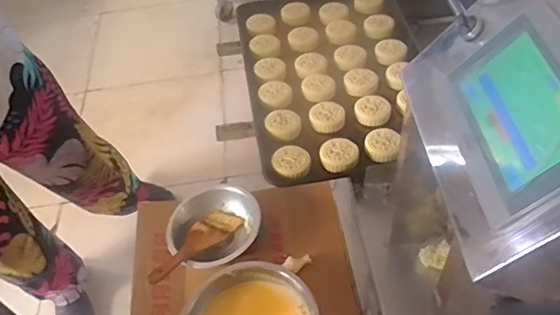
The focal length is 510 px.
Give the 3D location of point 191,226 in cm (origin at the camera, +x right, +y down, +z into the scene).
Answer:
(-17.7, 13.8, 102.7)

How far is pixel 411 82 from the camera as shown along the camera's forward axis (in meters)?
0.636

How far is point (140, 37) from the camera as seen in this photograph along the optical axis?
8.164 feet

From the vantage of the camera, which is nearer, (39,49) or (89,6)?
(39,49)

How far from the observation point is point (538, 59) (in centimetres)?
48.8

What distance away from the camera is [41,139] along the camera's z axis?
1101 mm

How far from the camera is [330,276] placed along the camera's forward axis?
101.6cm

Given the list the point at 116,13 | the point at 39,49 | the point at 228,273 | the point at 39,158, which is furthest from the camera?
the point at 116,13

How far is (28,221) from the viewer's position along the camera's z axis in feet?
4.171

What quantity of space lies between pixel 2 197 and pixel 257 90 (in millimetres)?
623

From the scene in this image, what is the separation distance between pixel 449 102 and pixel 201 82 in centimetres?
176.7

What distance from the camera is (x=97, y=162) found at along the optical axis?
1285 millimetres

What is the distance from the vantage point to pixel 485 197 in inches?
19.09

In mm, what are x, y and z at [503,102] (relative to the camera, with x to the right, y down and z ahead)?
(227, -56, 504)

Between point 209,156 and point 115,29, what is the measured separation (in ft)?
3.163

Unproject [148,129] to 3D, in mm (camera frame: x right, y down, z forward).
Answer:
(-512, -110, 2011)

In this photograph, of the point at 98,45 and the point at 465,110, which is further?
the point at 98,45

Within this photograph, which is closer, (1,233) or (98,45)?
(1,233)

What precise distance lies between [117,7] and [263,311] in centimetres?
222.2

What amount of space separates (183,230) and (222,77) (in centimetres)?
133.4

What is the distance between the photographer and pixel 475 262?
47.4 centimetres

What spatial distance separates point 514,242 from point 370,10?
93.4 cm

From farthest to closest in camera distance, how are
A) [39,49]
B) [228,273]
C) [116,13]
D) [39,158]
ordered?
[116,13] > [39,49] > [39,158] > [228,273]
